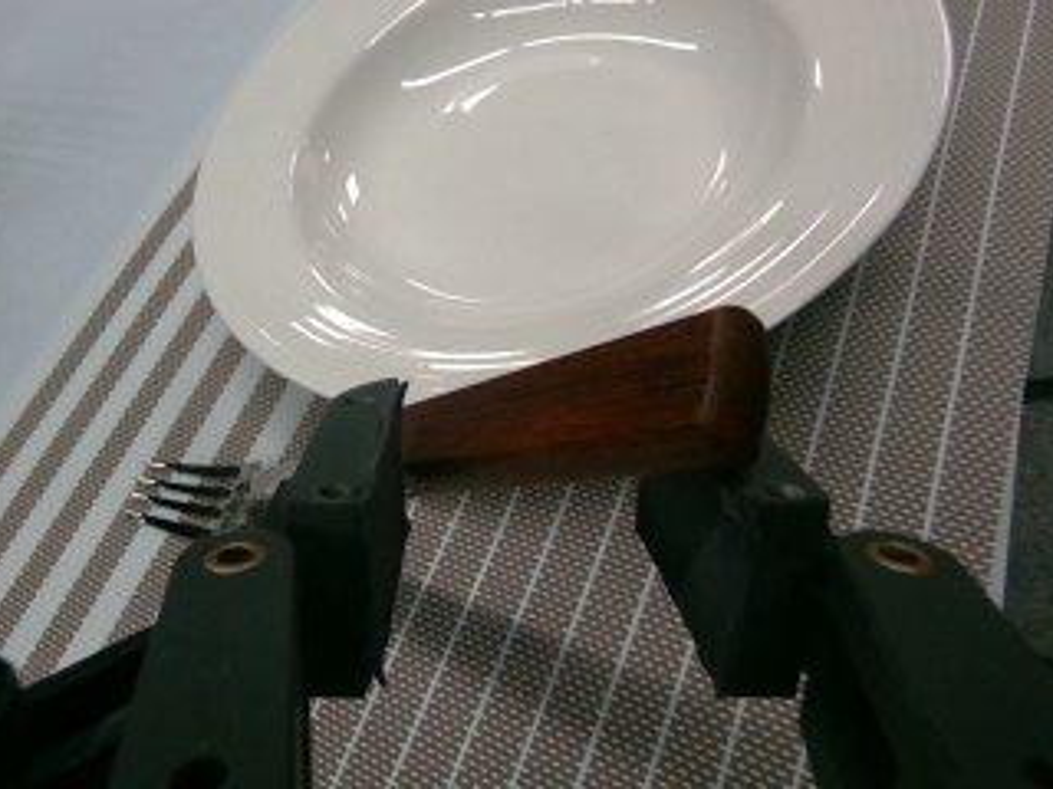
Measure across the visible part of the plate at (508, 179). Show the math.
True span: about 19.7 cm
Edges: (195, 200), (906, 200)
Span in pixels = 906 - 195 = 711 px
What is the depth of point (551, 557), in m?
0.174
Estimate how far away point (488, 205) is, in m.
0.224
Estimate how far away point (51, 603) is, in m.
0.213
